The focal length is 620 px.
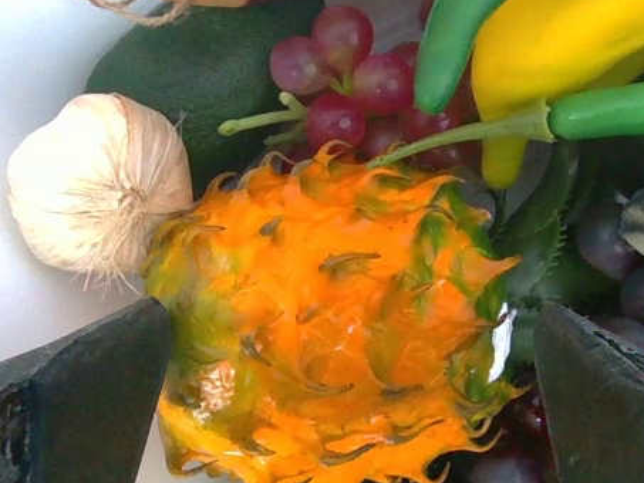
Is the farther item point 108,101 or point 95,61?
point 95,61

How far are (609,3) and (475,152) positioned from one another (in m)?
0.06

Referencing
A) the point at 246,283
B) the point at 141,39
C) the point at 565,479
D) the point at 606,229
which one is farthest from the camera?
the point at 141,39

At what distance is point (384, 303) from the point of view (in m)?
0.14

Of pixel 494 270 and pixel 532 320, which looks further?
pixel 532 320

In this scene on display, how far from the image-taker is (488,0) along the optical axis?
4.55 inches

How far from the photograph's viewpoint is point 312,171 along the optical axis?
0.513 feet

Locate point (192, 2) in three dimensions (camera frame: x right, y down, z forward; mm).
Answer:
(-36, -68, 177)

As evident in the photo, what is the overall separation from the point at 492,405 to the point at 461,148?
2.88 inches

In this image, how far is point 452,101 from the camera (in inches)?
6.67

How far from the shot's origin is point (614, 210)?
160 mm

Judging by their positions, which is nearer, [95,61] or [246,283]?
[246,283]

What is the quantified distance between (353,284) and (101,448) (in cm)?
5.9

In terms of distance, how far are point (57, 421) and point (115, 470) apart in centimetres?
2.7

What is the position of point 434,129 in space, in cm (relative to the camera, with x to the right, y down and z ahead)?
(3.2, -3.2, 17.4)

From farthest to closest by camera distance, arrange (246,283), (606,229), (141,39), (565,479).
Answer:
(141,39)
(606,229)
(246,283)
(565,479)

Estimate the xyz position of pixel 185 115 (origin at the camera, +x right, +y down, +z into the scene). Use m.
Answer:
(-0.041, -0.039, 0.192)

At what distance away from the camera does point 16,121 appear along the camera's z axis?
0.18 metres

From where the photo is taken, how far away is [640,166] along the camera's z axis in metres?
0.17

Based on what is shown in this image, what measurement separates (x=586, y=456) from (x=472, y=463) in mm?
87

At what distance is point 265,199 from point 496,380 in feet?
0.24

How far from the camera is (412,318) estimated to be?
0.452 ft

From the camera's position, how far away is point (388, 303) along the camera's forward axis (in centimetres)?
13.7
